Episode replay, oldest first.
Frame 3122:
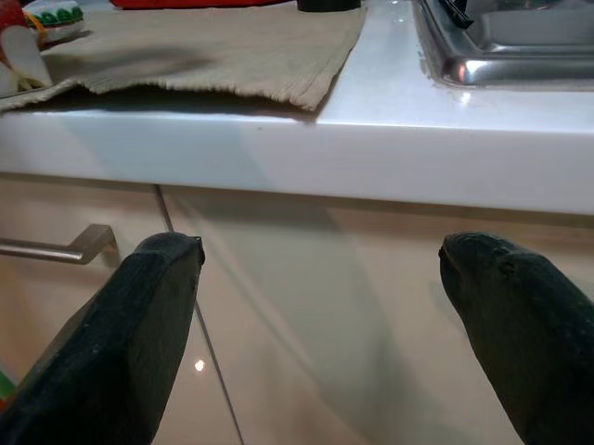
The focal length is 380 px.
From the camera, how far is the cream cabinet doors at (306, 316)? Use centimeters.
24.5cm
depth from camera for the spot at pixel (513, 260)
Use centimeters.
7.5cm
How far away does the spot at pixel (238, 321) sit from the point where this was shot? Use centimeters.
26.7cm
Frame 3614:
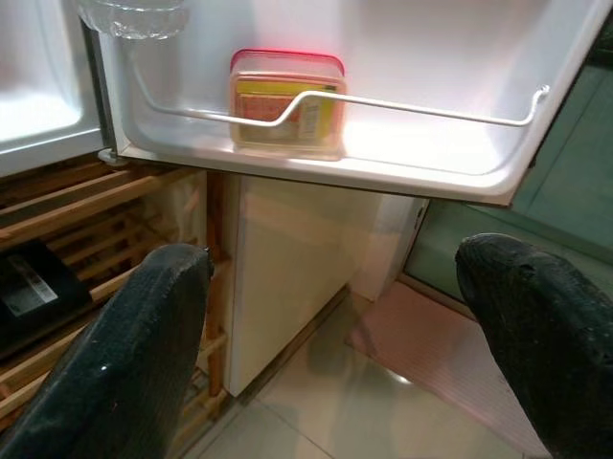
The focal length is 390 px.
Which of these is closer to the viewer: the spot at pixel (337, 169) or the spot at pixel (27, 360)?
the spot at pixel (337, 169)
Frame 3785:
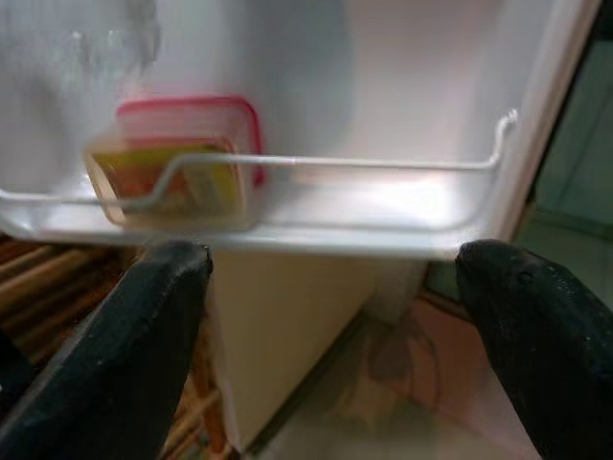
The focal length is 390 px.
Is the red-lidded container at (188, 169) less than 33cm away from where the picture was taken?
yes
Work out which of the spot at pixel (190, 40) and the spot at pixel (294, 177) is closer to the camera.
the spot at pixel (190, 40)
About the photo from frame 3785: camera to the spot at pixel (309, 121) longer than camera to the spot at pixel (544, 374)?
yes
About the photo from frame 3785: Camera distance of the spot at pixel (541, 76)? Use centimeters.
17.2cm
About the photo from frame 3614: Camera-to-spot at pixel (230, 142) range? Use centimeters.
31.7cm
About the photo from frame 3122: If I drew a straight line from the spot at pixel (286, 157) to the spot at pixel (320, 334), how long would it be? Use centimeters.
14.1cm
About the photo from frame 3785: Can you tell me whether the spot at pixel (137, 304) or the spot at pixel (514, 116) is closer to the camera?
the spot at pixel (137, 304)
